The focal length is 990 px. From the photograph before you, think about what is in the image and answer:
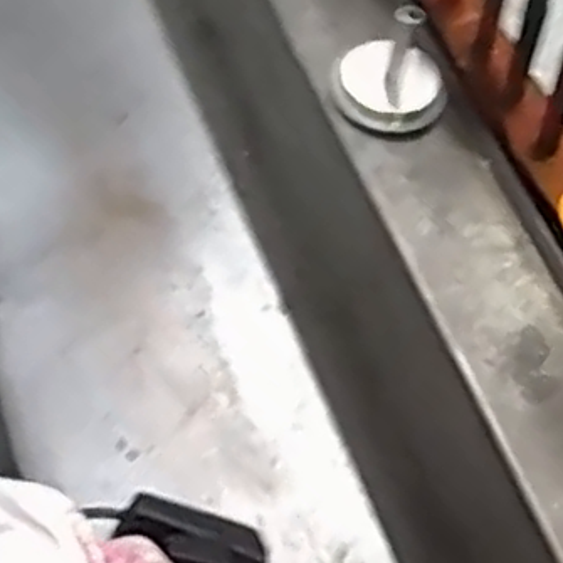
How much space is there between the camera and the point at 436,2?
2.356 ft

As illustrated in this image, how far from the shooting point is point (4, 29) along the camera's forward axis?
94.4 centimetres

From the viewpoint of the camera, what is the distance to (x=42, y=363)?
0.809 metres

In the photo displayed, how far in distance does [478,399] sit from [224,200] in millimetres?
334

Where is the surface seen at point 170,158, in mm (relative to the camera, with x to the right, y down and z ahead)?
(-95, -107, 872)

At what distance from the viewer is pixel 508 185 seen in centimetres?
67.6

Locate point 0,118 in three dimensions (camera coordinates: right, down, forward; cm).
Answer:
(-24.5, -14.5, 90.0)

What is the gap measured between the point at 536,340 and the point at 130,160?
1.348 ft

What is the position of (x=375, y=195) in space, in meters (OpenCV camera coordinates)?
(0.062, -0.057, 0.654)

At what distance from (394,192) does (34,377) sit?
1.075ft

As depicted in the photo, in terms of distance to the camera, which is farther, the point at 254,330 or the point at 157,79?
the point at 157,79

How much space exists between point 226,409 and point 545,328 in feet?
0.885

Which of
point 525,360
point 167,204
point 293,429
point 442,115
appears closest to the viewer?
point 525,360

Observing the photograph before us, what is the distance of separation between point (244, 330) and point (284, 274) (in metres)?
0.055

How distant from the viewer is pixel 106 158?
881 millimetres

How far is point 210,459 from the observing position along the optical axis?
0.769 m

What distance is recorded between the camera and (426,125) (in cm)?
69.0

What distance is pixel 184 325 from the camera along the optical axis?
0.820 m

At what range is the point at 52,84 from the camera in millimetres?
910

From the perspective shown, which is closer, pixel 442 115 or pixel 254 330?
pixel 442 115

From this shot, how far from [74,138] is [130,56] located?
9.5cm

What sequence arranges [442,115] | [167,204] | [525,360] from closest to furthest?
1. [525,360]
2. [442,115]
3. [167,204]
